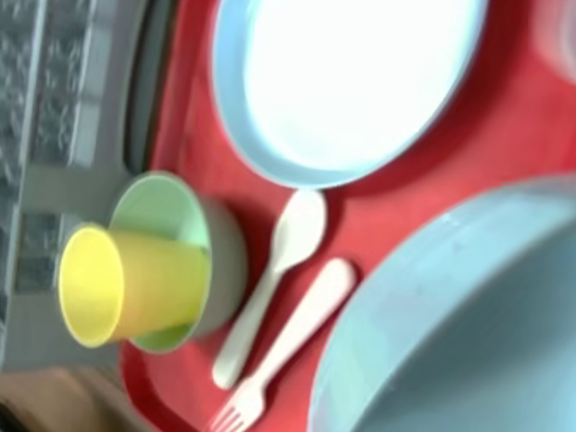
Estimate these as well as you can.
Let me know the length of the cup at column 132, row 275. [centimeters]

9.7

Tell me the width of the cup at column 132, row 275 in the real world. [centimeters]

6.4

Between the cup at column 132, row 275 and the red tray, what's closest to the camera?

red tray

